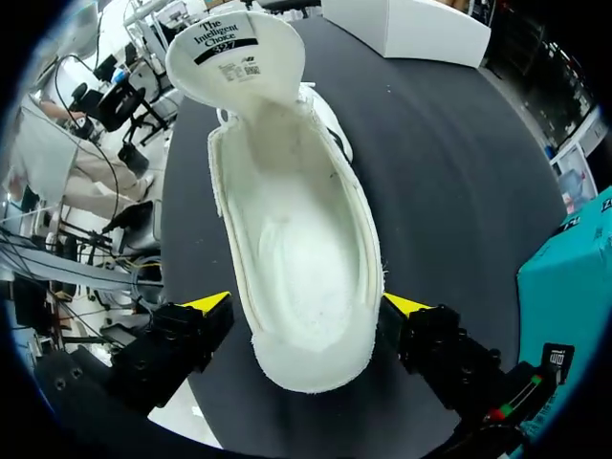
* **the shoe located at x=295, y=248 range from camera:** 0.159 meters
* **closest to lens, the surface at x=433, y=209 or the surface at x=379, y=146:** The surface at x=433, y=209
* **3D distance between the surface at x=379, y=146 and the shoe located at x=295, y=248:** 0.143 meters
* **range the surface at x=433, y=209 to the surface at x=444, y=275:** 0.066 meters
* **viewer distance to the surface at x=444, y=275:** 0.155 meters
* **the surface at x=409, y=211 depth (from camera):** 0.177 meters
